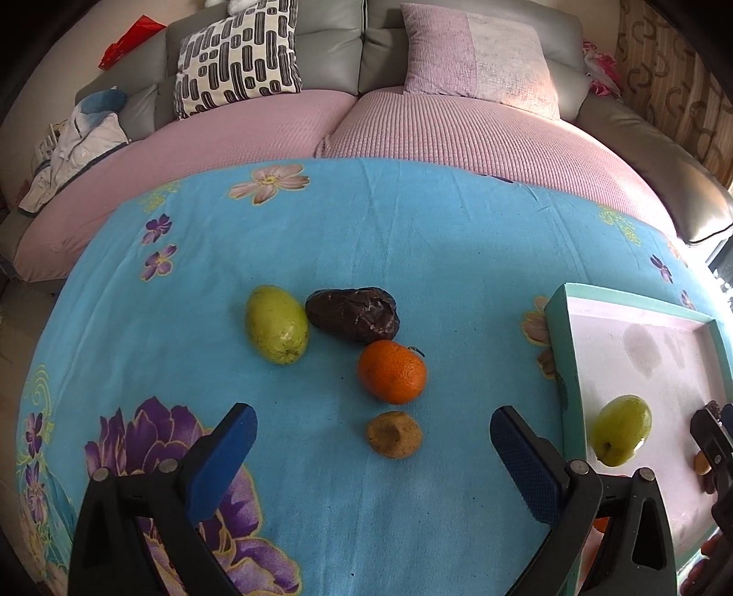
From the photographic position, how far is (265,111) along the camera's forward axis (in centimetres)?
43.2

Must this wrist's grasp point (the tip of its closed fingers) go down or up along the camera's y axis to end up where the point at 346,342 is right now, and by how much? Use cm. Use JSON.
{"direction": "up", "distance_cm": 2.3}

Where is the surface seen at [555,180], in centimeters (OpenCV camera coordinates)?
(26.1, -20.2, 29.8)

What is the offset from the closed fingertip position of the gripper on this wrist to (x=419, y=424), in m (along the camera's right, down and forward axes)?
(0.026, 0.019, 0.010)

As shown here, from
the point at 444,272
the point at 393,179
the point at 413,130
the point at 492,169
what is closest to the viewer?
the point at 444,272

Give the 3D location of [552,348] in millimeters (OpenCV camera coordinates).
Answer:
(123, 17, 163)

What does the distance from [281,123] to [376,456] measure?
0.530 meters

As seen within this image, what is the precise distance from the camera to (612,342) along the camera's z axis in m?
0.157

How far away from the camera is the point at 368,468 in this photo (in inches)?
5.05

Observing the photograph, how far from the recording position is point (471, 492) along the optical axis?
0.120 meters

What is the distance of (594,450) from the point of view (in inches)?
4.27

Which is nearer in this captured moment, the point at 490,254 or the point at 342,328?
the point at 342,328

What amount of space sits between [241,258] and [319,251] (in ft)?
0.209

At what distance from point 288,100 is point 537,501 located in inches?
29.48

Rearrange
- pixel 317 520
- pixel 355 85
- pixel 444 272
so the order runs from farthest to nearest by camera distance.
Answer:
1. pixel 355 85
2. pixel 444 272
3. pixel 317 520

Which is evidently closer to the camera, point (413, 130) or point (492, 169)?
point (492, 169)

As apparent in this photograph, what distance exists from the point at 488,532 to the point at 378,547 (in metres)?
0.057

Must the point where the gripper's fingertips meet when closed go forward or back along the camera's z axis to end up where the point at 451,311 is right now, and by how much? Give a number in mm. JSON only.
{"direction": "forward", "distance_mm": 47}

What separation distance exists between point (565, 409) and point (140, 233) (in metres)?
0.412

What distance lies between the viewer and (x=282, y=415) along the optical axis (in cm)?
14.3

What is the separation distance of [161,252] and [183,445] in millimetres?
185

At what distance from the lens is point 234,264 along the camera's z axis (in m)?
0.199

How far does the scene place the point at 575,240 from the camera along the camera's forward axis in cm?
21.8

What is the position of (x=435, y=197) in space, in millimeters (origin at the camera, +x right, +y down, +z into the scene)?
(60, -118, 240)

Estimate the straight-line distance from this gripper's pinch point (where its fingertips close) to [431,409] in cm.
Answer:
3.8

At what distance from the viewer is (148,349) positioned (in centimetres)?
15.9

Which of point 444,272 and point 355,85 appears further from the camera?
point 355,85
